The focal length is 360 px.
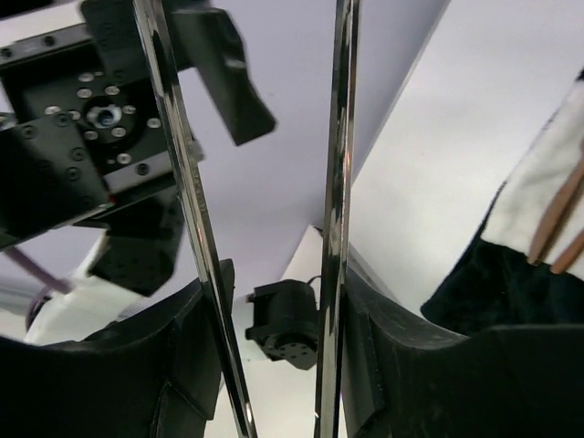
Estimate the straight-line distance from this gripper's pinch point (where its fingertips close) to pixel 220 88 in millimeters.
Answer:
73

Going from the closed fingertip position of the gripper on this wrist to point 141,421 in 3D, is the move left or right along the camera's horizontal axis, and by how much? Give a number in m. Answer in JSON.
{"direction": "left", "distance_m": 0.023}

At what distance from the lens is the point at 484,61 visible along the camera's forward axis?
1.405 feet

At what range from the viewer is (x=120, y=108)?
18.1 cm

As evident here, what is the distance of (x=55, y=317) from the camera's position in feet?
1.09

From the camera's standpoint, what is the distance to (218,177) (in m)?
0.63

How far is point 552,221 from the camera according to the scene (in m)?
0.28

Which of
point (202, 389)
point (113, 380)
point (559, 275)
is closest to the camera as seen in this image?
point (113, 380)

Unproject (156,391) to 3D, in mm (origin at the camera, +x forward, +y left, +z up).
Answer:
(68, 26, -32)

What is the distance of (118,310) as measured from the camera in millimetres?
330

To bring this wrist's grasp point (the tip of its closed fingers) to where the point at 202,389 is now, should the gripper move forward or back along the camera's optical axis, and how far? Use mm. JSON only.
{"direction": "back", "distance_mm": 50}

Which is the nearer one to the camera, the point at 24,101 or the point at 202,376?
the point at 202,376

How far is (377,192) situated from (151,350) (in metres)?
0.52

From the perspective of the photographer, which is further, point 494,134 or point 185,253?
point 185,253

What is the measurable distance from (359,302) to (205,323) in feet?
0.14

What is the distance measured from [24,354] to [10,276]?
2.628 feet

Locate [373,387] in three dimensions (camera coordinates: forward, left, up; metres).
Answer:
(0.072, -0.016, -0.033)

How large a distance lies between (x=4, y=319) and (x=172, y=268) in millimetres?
579

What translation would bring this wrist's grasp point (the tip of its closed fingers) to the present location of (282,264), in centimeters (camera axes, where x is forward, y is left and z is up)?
(58.2, 1.8, -6.7)

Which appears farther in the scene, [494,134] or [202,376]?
[494,134]

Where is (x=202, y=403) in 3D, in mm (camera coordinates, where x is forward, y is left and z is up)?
(99, 25, -50)

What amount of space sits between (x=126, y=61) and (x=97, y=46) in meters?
0.01

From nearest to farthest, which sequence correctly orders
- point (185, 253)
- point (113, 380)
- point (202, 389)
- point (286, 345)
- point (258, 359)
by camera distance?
point (113, 380) → point (202, 389) → point (286, 345) → point (258, 359) → point (185, 253)

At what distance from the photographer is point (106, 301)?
32.1 centimetres

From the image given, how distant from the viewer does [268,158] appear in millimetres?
640

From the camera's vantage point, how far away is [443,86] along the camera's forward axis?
19.27 inches

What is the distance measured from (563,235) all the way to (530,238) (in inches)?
0.97
